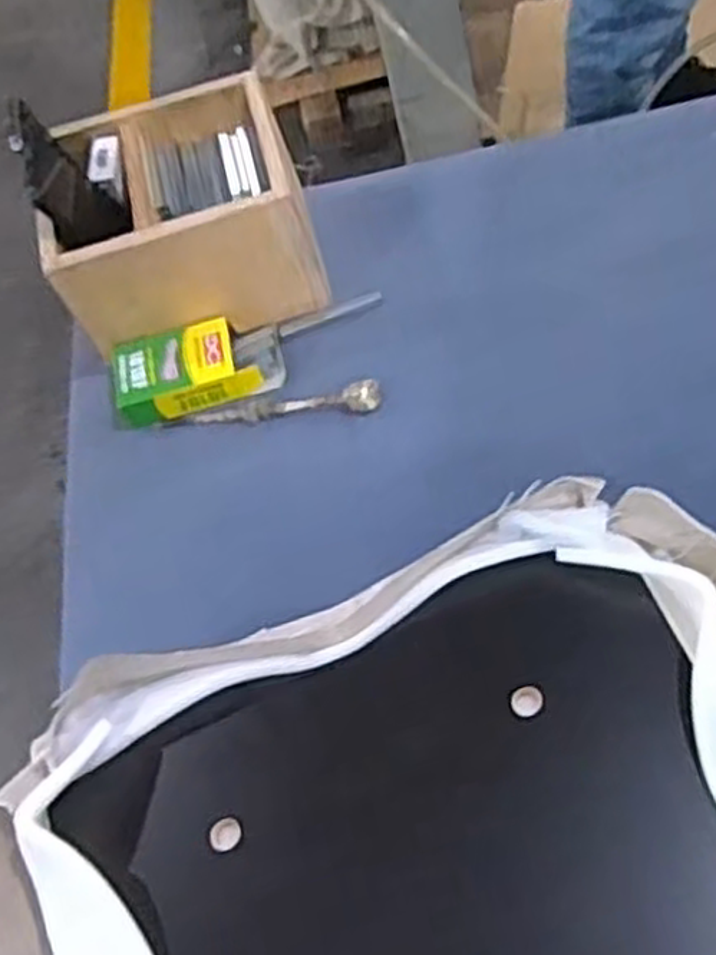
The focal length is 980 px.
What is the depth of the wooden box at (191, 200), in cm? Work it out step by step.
Edge pixels: (40, 264), (302, 187)
Real span ≈ 25.6 cm
Span in the image = √((302 - 40)² + (264 - 187)²) = 273 px
Distance from the camera = focal length × real span / span in the image = 980 × 25.6 / 273 = 91.9 cm
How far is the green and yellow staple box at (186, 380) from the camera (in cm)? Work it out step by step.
Edge pixels: (112, 394), (280, 345)
Real span ≈ 16.1 cm
Span in the image = √((280 - 112)² + (394 - 345)²) = 175 px
Distance from the camera = focal length × real span / span in the image = 980 × 16.1 / 175 = 90.2 cm
